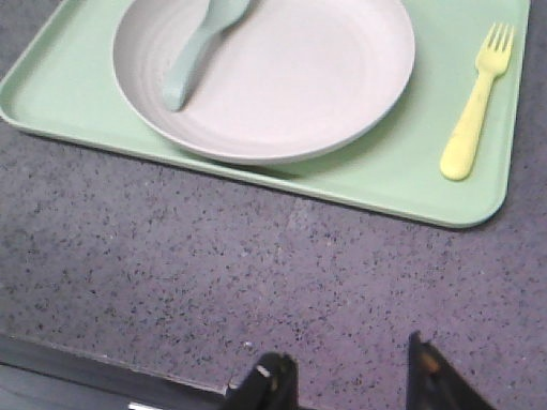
side-to-side offset of the fork at pixel (494, 56) from fingertips
Give it in inches. Return JSON. Count right as positive. Answer: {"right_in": 4.8}
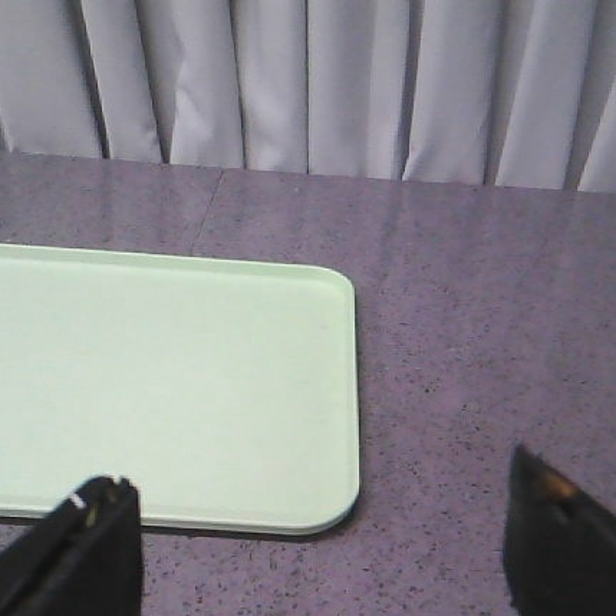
side-to-side offset of the tray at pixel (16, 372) from fingertips
Give it in inches. Return JSON. Use signs: + is right. Answer: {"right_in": -7.4}
